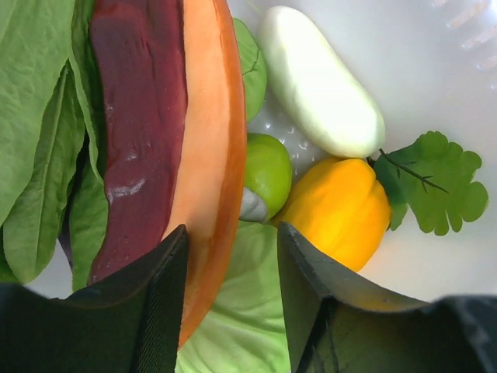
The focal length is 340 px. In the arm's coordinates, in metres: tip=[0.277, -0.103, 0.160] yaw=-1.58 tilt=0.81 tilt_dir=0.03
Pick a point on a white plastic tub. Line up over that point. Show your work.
White plastic tub: at (452, 60)
Going straight down, the gripper lands at: (234, 230)
Error right in the image ≈ 0.105 m
Error up in the image ≈ 0.080 m
Image right, in the arm's axes = (cos(yaw), sin(yaw)) = (cos(-1.58), sin(-1.58)) = (-0.009, -1.000)
Image up, in the arm's axes = (-sin(yaw), cos(yaw)) = (1.000, -0.009)
Move = error right × image right + error up × image up = 0.105 × (-0.009, -1.000) + 0.080 × (1.000, -0.009) = (0.079, -0.106) m
Goal = tip + move = (0.277, -0.103) + (0.079, -0.106) = (0.356, -0.209) m
Length of the move = √(0.079² + (-0.106)²) = 0.132 m
Already lined up (within 0.02 m)? 0.132 ≥ 0.02, so no
